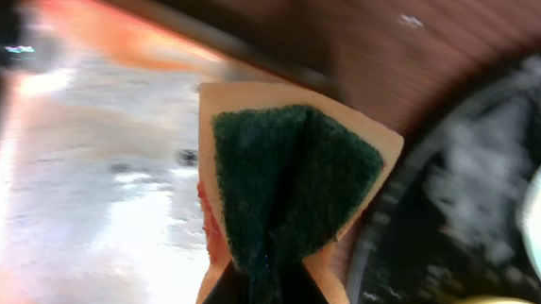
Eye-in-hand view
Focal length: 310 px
In this picture, how far from the camera is the black tray at (451, 202)? No need to be exact. Reply in plain English. -> Roughly 9 inches.
How far does the camera sit from point (106, 162)? No need to be exact. Reply in plain English. -> 7 inches or so.
Next, the distance between the black tray at (451, 202) and point (163, 221). No need to be exact. Reply in plain English. -> About 8 inches, straight-line.
what depth is point (191, 276) at
No need to be exact. Reply in plain English. -> That's 8 inches.
Distance of point (163, 221) from camera < 18 inches? -> Yes
How far apart, point to point, are point (382, 25) and point (187, 18)? No need to be exact. Reply in plain English. -> Around 5 inches.
